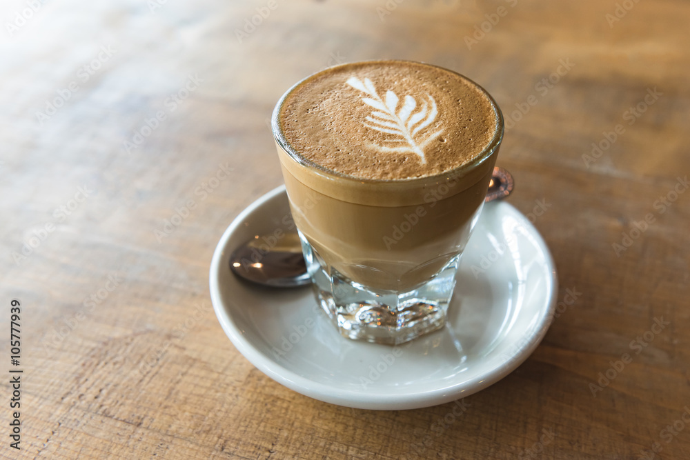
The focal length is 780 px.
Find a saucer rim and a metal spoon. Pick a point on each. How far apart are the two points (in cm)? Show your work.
Saucer rim: pixel (372, 397), depth ≈ 25.1 cm
Metal spoon: pixel (290, 249), depth ≈ 33.0 cm
Difference in the image plane ≈ 5.6 cm
Depth difference = 33.0 - 25.1 = 7.9 cm
Total distance = sqrt(difference in the image plane^2 + depth difference^2) = sqrt(5.6^2 + 7.9^2) = 9.7 cm
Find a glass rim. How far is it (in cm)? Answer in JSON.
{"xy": [351, 177], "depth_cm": 24.9}
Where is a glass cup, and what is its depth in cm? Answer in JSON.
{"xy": [383, 238], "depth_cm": 26.6}
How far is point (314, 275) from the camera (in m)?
0.315
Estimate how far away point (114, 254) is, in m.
0.336
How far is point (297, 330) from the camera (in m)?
0.303
